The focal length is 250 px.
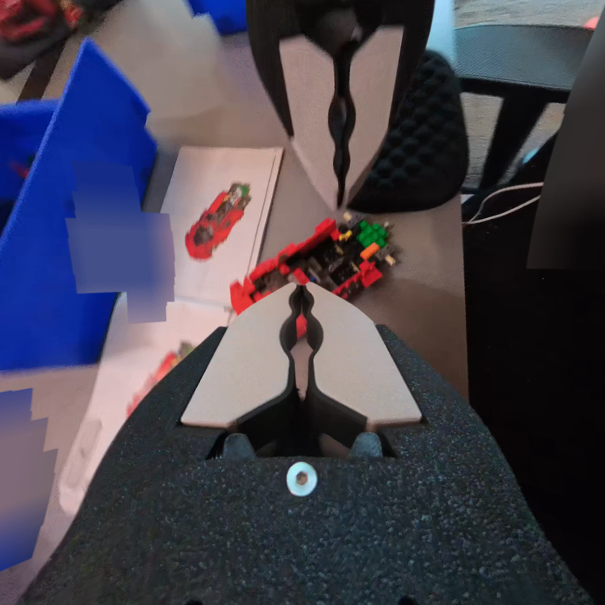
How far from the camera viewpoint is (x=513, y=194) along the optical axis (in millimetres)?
223

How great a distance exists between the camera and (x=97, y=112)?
224 mm

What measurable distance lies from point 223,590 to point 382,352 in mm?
65

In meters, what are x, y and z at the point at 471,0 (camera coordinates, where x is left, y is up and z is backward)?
(-0.776, 1.390, -1.167)

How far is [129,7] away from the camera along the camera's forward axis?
1.317 ft

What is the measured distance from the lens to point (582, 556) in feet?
0.510

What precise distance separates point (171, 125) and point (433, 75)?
11.68 inches

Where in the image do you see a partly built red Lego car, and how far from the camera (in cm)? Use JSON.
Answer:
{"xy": [311, 262], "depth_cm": 22.9}

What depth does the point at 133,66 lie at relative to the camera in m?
0.360

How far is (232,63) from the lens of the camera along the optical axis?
327 millimetres

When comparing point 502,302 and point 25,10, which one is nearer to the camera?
point 502,302

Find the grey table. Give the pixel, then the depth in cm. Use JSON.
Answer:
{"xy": [409, 311], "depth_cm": 21.0}

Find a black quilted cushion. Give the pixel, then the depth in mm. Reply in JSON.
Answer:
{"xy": [422, 147], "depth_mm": 227}

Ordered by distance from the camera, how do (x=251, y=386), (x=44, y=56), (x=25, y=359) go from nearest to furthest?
1. (x=251, y=386)
2. (x=25, y=359)
3. (x=44, y=56)

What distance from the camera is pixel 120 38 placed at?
1.255 feet

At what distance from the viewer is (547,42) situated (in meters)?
0.298

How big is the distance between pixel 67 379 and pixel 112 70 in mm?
293

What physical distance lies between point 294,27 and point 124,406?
0.961 ft

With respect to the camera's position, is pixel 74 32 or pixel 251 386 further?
pixel 74 32

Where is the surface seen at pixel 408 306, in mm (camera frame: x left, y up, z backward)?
(-89, -3, -212)
